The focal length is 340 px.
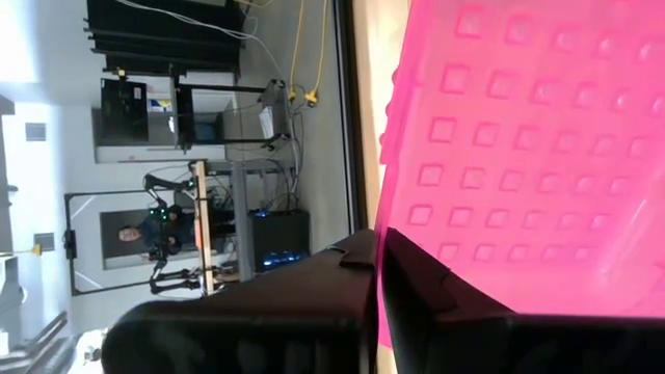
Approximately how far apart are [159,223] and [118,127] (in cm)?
99.3

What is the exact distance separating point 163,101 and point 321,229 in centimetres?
182.0

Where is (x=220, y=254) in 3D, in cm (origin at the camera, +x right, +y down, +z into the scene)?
(-116.8, 65.0, 342.3)

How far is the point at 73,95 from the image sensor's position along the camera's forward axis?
12.832ft

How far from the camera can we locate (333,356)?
34mm

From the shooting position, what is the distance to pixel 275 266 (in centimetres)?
294.5

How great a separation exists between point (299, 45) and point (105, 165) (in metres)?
2.766

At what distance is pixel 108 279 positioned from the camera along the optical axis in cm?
349.1

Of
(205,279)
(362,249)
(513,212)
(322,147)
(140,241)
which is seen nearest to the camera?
(362,249)

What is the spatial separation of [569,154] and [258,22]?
4.428 metres

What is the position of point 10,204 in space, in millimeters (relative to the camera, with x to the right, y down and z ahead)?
(-3646, 156, 3746)

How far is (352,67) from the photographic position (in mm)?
408

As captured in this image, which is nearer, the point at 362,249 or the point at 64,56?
the point at 362,249

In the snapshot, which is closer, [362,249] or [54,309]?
[362,249]

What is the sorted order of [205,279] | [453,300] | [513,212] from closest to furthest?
[453,300] < [513,212] < [205,279]

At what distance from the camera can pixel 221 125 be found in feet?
13.746

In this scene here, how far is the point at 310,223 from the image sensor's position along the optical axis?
2.947m

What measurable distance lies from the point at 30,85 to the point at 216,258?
2.959m

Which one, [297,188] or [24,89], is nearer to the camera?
[297,188]

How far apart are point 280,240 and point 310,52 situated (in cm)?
159.6

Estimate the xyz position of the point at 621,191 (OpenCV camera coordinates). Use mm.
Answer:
(128, 1, 149)

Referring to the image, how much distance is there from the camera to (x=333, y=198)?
2522mm

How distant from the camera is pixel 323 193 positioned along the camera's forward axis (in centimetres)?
265.2
